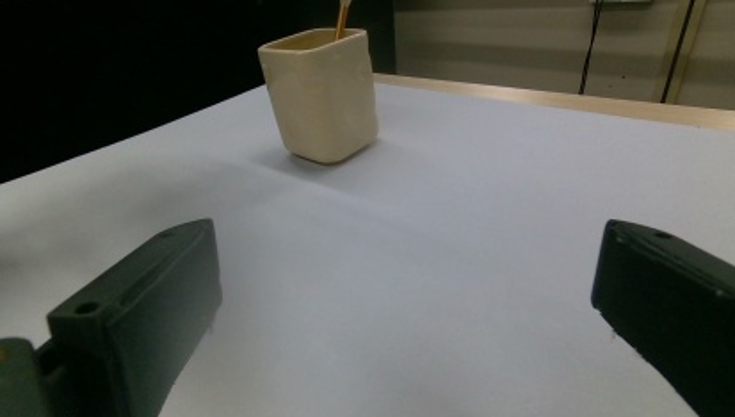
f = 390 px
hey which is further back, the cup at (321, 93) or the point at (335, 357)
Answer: cup at (321, 93)
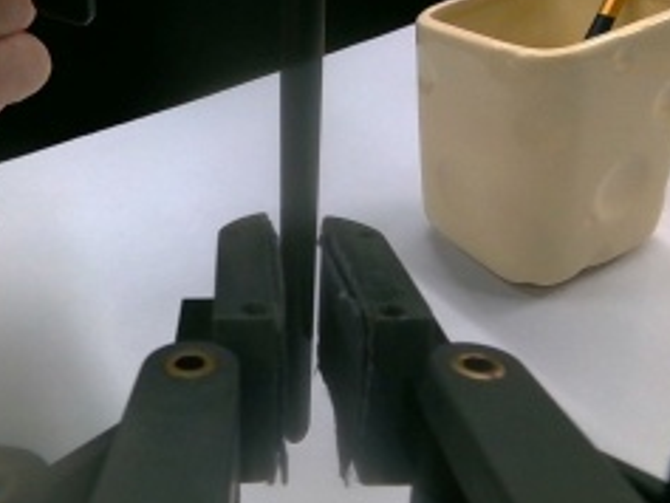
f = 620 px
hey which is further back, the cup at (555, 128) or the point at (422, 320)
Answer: cup at (555, 128)
